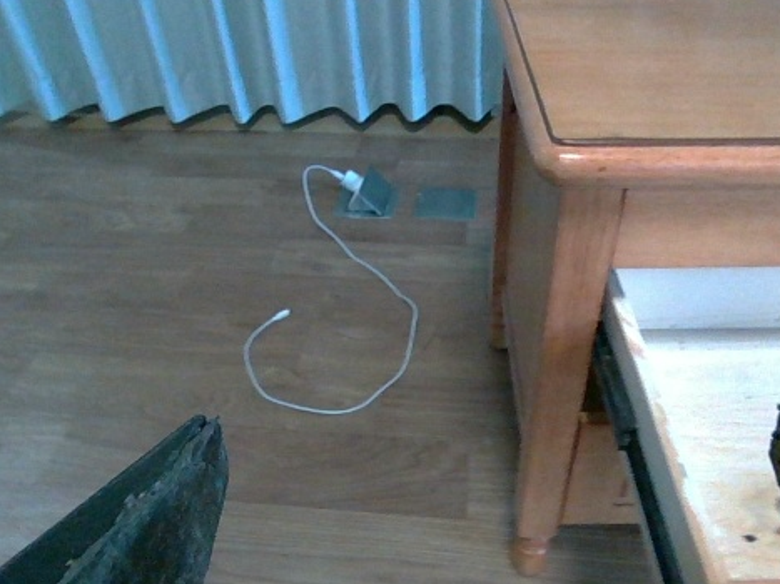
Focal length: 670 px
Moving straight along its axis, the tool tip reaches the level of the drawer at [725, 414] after 301 mm.
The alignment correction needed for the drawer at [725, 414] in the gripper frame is 210 mm right and 240 mm down.
